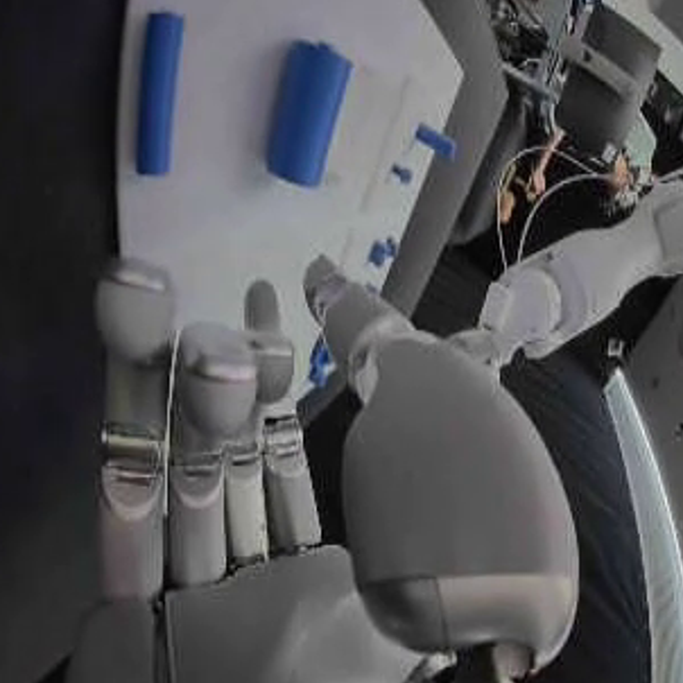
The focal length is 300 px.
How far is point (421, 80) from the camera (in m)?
0.23
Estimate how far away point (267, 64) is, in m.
0.12
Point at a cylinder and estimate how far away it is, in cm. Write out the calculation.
Position in the image: (310, 111)
Edges: (285, 182), (323, 45)
Apparent size = sqrt((323 - 285)**2 + (182 - 45)**2) = 142 px
True size ~ 6.0 cm
Depth = focal length * true size / apparent size = 300 * 6.0 / 142 = 12.7 cm
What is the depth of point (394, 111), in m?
0.22
